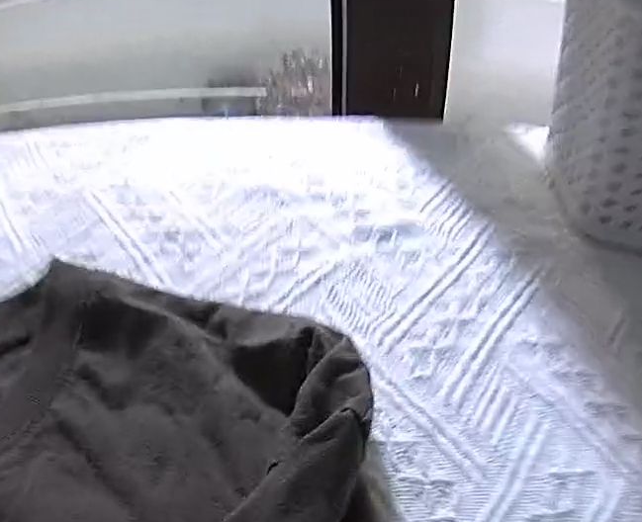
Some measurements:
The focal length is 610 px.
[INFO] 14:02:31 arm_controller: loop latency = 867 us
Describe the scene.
A dark, crumpled garment lies at the lower left on a white cloth with a raised geometric pattern. Bright light falls across much of the cloth, leaving the right side in shadow. A pale object with a dimpled or perforated surface stands at the upper right, and a dark upright strip is at the top.
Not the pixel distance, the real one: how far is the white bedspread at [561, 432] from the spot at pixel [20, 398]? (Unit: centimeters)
18.5 cm
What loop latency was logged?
The logged loop latency was 867 us.
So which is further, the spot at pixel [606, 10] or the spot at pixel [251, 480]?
The spot at pixel [606, 10]
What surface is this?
A white textured cloth
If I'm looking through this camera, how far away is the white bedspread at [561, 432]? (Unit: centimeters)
18.9 cm
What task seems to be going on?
Handling or folding a garment
